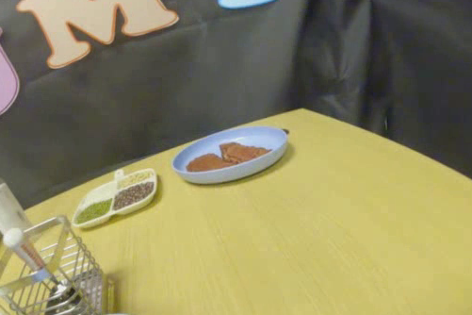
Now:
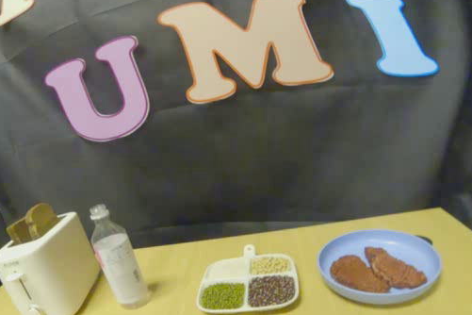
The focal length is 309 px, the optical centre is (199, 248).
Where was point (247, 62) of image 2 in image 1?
[97, 25]
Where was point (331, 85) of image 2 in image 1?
[177, 27]
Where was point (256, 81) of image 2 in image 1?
[107, 38]
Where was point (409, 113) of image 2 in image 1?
[254, 36]
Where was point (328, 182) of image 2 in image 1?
[187, 109]
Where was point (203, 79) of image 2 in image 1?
[59, 47]
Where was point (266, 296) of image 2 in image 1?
[128, 200]
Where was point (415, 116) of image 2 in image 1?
[260, 37]
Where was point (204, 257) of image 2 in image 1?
[83, 192]
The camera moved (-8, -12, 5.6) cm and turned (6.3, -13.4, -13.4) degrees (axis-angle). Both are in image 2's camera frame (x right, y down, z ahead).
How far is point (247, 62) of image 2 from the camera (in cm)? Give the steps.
Same point in image 1: (97, 25)
Lens distortion: too large to triangulate
Depth ≈ 58.2 cm
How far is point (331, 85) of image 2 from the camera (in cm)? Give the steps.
Same point in image 1: (177, 27)
Lens distortion: too large to triangulate
Depth ≈ 55.7 cm
